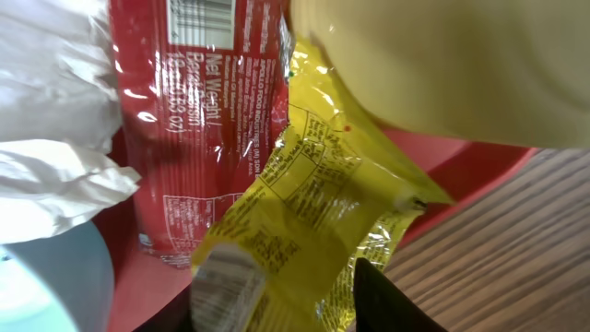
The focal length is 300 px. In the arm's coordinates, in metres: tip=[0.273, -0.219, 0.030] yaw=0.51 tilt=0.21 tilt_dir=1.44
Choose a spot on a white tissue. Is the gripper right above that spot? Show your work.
White tissue: pixel (62, 181)
Spot straight below the gripper: (292, 272)
Gap right in the picture ~ -0.054 m
Gap up in the picture ~ 0.037 m
Picture right, in the arm's axes = (cos(yaw), sin(yaw)) = (cos(0.51), sin(0.51)) = (0.873, 0.488)
Picture up, in the arm's axes = (-sin(yaw), cos(yaw)) = (-0.488, 0.873)
Move = gap right * picture right + gap up * picture up = -0.054 * (0.873, 0.488) + 0.037 * (-0.488, 0.873) = (-0.065, 0.006) m
Target = tip + move = (0.273, -0.219) + (-0.065, 0.006) = (0.208, -0.213) m
Length of the move = sqrt((-0.065)**2 + 0.006**2) = 0.065 m
Lined up (within 0.02 m)? 0.065 >= 0.02, so no
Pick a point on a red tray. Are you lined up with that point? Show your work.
Red tray: pixel (467, 166)
Spot straight below the gripper: (292, 272)
Gap right in the picture ~ 0.083 m
Gap up in the picture ~ 0.023 m
Picture right, in the arm's axes = (cos(yaw), sin(yaw)) = (cos(0.51), sin(0.51)) = (0.873, 0.488)
Picture up, in the arm's axes = (-sin(yaw), cos(yaw)) = (-0.488, 0.873)
Move = gap right * picture right + gap up * picture up = 0.083 * (0.873, 0.488) + 0.023 * (-0.488, 0.873) = (0.061, 0.061) m
Target = tip + move = (0.273, -0.219) + (0.061, 0.061) = (0.334, -0.158) m
Length of the move = sqrt(0.061**2 + 0.061**2) = 0.086 m
Lined up (within 0.02 m)? 0.086 >= 0.02, so no
